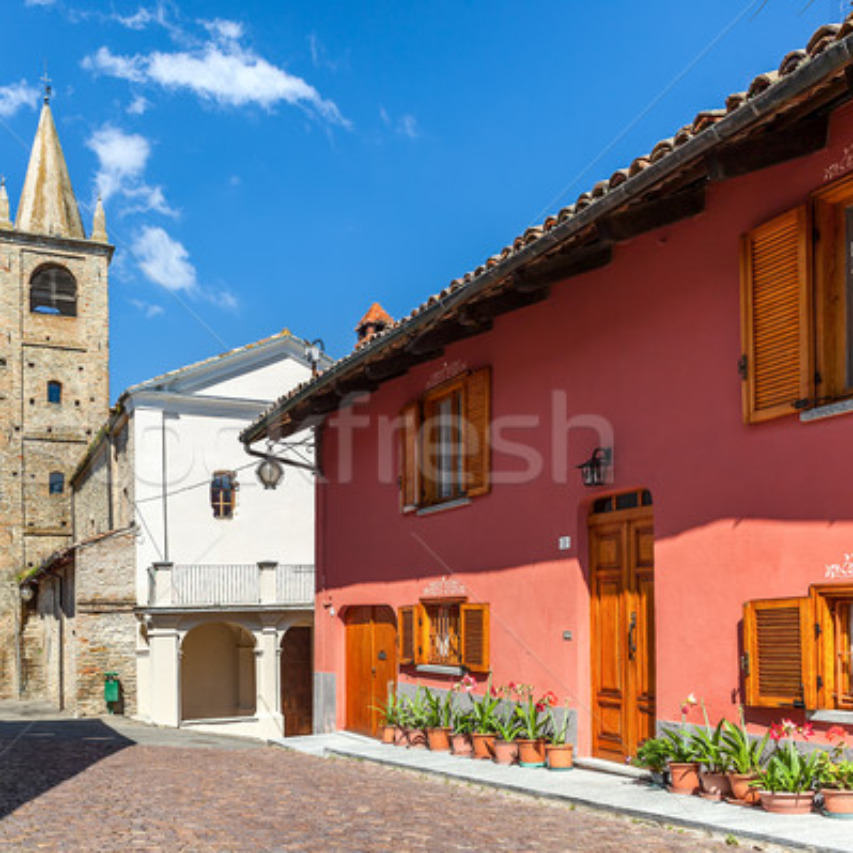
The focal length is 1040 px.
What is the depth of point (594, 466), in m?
9.047
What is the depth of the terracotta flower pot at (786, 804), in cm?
641.0
